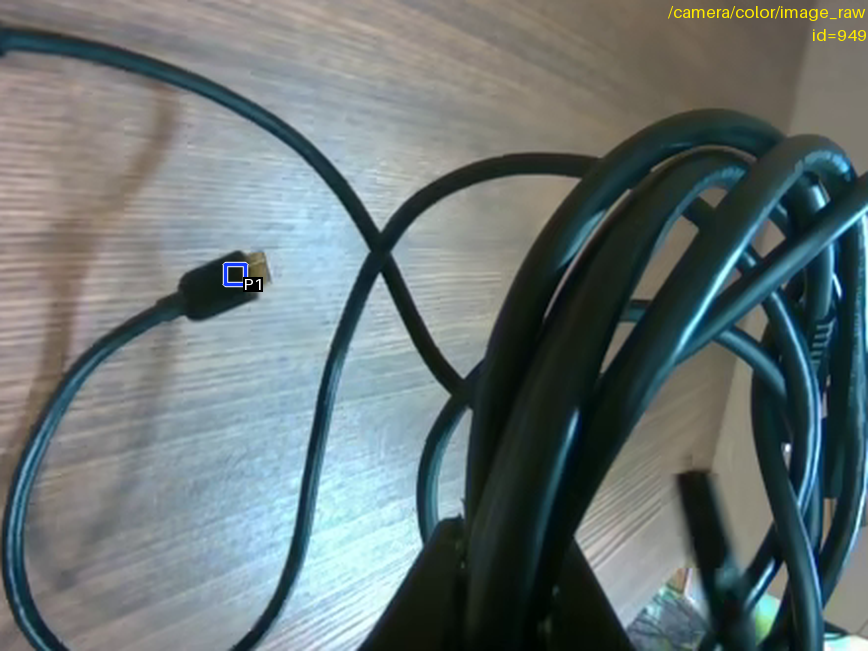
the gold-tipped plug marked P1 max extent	3 cm
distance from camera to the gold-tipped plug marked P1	21 cm
